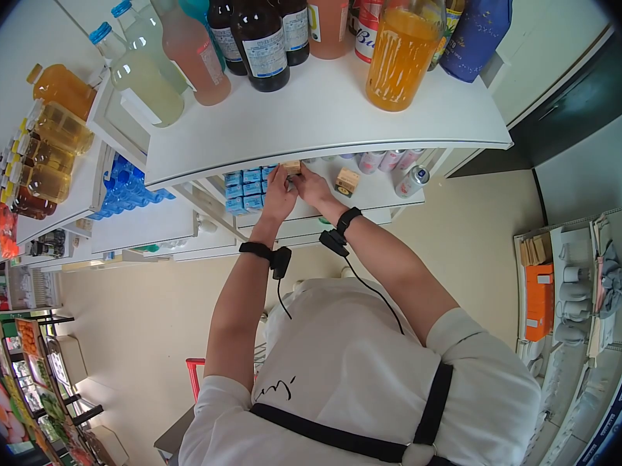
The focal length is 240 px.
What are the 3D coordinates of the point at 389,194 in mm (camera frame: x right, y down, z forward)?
(239, -115, 696)

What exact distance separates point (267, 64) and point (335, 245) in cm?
36.7

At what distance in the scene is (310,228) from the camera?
138.9 cm

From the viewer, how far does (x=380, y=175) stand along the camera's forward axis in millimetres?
709

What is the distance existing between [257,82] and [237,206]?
0.391m

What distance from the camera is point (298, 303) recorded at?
0.499 metres

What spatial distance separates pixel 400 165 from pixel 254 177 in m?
0.435

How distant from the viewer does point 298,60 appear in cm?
30.4

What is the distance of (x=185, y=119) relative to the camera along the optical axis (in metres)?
0.297

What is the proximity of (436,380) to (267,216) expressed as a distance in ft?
1.428

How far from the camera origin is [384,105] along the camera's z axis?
28.3cm

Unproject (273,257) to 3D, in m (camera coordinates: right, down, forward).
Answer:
(-0.081, 0.054, 0.509)

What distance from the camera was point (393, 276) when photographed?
0.405m

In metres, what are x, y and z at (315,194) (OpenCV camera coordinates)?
(0.010, -0.086, 0.538)

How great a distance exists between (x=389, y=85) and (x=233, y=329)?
43.3cm

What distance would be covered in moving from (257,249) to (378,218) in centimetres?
76.4

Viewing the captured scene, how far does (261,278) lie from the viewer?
466 millimetres

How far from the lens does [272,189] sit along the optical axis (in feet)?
1.785
